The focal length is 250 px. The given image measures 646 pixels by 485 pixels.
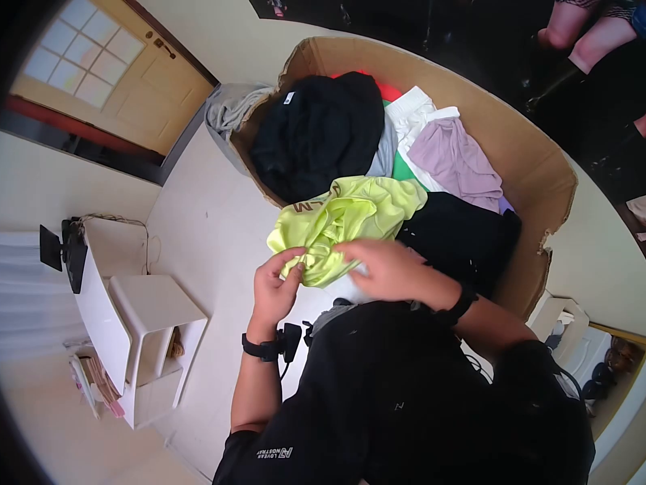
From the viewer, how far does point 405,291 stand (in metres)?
0.31

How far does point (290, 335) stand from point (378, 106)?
1.763 feet

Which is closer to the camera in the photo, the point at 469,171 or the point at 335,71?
the point at 469,171

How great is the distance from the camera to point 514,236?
545 millimetres

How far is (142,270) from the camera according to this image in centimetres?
182.9

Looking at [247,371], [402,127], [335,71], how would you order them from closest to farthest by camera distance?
[247,371] < [402,127] < [335,71]

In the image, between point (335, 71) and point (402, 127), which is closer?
point (402, 127)

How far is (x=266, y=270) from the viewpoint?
358 mm

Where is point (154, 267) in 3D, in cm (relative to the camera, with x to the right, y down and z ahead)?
(-148.3, 19.8, 180.0)

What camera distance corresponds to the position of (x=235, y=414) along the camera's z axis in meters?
0.33

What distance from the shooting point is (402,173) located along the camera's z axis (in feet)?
1.91

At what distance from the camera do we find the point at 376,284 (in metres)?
0.33

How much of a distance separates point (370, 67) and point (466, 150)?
361mm

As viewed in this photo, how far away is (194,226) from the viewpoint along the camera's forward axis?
5.567 ft

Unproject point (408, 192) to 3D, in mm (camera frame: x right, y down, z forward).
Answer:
(189, -112, 528)

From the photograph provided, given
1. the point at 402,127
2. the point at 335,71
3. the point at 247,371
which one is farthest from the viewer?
the point at 335,71

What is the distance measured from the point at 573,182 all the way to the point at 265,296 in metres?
0.68

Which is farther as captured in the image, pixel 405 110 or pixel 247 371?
pixel 405 110

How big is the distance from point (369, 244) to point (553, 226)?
1.449 feet

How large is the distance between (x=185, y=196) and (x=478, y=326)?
2.03 meters

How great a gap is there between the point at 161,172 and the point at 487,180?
2383 millimetres

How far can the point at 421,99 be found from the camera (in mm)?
538

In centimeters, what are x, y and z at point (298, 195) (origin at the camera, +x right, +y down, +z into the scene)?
(-5.7, -10.7, 56.4)
